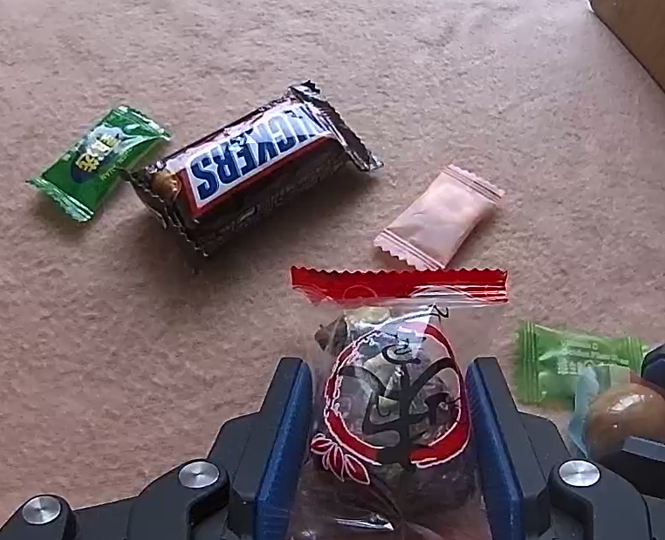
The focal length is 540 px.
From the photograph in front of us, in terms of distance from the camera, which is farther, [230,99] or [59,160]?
[230,99]

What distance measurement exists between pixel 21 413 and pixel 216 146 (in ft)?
0.296

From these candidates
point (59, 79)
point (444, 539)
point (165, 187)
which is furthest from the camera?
point (59, 79)

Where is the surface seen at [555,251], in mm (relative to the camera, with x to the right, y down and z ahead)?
(75, -6, 171)

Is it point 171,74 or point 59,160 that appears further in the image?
point 171,74

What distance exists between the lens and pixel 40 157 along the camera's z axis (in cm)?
15.9

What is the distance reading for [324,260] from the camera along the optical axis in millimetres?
156

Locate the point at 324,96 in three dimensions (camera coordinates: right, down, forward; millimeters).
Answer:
(-4, -65, 194)

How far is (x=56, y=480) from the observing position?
11.0 centimetres

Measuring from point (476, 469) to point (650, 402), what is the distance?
2.02 inches

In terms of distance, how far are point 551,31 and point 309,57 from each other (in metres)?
0.147

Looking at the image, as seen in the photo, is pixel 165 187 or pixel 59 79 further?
pixel 59 79

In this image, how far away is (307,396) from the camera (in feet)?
0.368

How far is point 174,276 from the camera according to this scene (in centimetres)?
14.6

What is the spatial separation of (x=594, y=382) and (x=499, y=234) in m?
0.059

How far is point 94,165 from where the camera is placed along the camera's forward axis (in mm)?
154

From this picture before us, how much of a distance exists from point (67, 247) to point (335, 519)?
0.106m

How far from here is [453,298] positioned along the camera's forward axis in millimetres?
125

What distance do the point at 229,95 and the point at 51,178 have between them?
71 millimetres

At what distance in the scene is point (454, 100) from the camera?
8.10 inches

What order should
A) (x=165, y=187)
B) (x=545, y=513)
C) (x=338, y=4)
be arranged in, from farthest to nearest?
(x=338, y=4) > (x=165, y=187) > (x=545, y=513)

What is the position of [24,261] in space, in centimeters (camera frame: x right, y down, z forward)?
(-9.0, -0.1, 13.9)

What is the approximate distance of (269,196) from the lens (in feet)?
0.496
